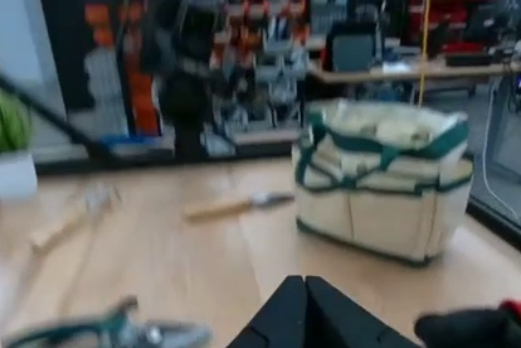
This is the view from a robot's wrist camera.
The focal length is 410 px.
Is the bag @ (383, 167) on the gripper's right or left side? Right
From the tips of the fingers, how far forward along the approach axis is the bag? Roughly 0.277 m
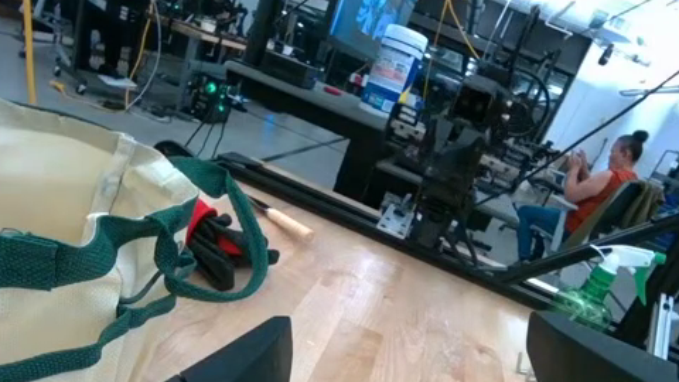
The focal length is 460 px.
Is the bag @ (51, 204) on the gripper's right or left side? Left
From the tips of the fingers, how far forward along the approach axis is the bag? Roughly 0.188 m
